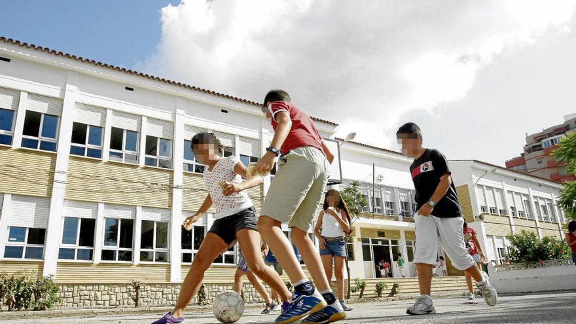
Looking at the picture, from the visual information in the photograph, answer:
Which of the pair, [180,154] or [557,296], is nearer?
[557,296]

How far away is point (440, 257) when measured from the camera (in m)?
32.7

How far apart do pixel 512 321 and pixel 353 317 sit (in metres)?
1.68

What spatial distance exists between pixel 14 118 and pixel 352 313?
1633 centimetres

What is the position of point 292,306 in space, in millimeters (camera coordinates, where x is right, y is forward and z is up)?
(33, 2832, -963)

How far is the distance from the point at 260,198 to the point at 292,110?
64.2 feet

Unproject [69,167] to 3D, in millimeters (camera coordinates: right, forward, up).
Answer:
(-8674, 16828, -208)

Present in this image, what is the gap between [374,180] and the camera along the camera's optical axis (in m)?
30.7

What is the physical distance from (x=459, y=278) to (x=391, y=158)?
9875mm

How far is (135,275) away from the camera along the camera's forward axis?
1695cm

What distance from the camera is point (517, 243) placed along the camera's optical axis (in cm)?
2027

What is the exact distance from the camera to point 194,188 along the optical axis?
20141 millimetres

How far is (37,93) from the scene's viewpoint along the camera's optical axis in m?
16.9

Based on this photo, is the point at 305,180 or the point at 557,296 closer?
the point at 305,180

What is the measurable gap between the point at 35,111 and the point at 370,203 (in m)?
21.6

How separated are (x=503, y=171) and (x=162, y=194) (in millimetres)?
33301

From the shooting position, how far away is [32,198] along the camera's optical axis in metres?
15.7

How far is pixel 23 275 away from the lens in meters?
13.6

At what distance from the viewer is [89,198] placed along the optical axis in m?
16.9

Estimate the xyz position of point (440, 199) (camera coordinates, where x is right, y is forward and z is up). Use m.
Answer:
(1.65, 4.58, -0.40)

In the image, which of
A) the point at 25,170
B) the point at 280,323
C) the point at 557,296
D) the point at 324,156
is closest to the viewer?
the point at 280,323

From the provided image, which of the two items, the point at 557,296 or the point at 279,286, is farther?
the point at 557,296

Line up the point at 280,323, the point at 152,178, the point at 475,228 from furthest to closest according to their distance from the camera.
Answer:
1. the point at 475,228
2. the point at 152,178
3. the point at 280,323
